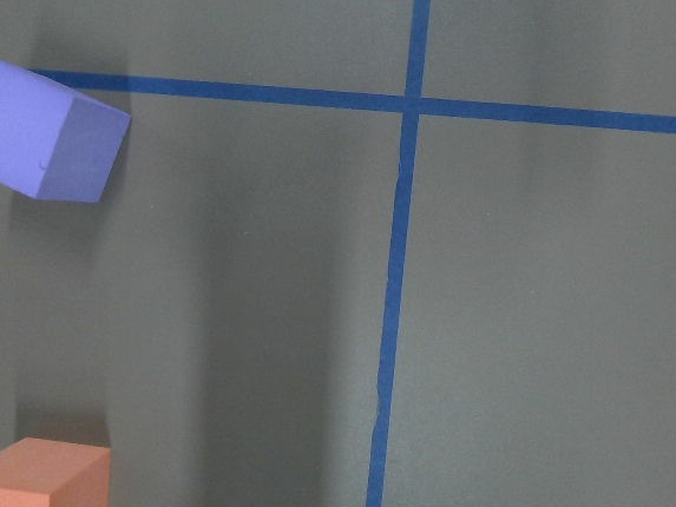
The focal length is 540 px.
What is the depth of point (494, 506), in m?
0.350
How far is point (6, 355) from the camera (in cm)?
36.3
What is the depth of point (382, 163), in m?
0.340
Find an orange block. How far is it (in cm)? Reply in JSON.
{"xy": [52, 491], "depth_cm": 30.7}
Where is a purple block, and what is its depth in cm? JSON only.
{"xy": [59, 132], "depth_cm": 29.0}
